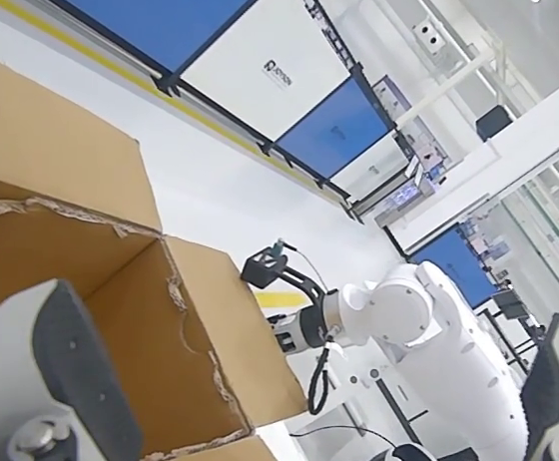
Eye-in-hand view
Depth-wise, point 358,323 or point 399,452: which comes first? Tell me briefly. Point 358,323 is the nearer one.
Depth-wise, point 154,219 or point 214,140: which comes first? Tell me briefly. Point 154,219 is the nearer one.
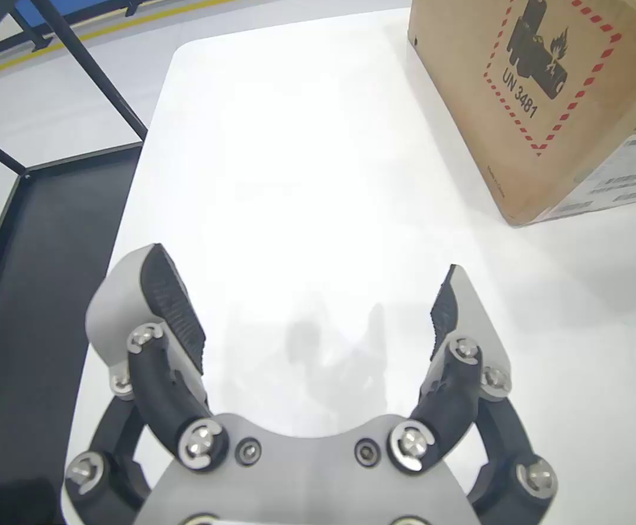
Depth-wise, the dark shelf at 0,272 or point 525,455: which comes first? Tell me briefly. Point 525,455 is the nearer one.
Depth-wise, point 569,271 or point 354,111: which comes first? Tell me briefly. Point 569,271 is the nearer one.
